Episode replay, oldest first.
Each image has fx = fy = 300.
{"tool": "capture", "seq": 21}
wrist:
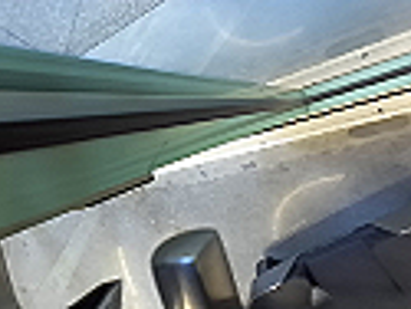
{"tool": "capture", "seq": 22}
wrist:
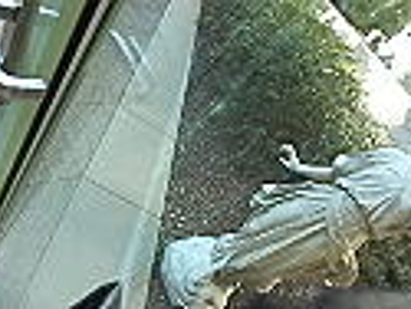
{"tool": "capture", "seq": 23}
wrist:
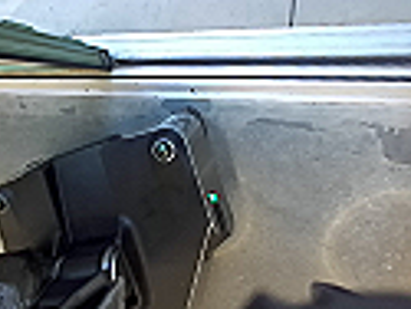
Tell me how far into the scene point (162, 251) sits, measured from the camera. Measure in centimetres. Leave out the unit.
72.3
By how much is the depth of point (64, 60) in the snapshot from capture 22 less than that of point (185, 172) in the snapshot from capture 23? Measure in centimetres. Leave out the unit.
32.1
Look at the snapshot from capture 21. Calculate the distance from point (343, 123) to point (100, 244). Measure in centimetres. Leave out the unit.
130.2
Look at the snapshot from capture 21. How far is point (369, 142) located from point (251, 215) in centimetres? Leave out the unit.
47.8
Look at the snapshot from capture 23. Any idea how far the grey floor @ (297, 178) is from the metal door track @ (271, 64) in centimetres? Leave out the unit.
34.8
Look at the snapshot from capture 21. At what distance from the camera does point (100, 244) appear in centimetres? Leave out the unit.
156.8
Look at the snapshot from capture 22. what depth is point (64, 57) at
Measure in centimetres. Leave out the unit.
35.7
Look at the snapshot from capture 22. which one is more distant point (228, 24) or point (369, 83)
point (228, 24)
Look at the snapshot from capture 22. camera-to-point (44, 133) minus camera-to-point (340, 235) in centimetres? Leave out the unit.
-46.5
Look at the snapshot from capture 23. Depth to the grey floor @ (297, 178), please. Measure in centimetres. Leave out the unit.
92.2
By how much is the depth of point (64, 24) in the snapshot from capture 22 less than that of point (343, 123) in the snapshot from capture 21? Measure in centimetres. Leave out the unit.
67.4
